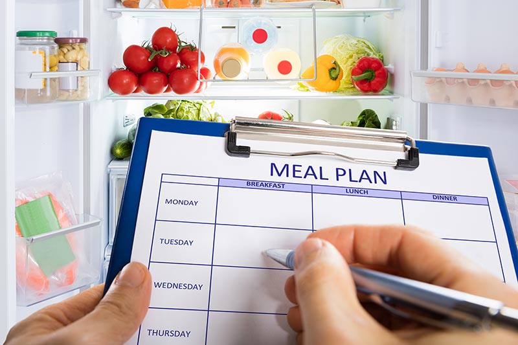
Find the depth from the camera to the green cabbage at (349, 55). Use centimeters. It's roughly 190.7 centimeters from the lens.
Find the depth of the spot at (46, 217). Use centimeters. It's roughly 142.0 centimeters from the lens.
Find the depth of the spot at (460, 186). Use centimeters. It's roughly 94.4 centimeters from the lens.
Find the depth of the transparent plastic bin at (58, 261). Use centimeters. It's roughly 143.6 centimeters from the lens.
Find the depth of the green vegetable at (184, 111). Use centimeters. It's roughly 191.6 centimeters from the lens.
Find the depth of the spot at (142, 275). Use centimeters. It's roughly 87.6 centimeters from the lens.
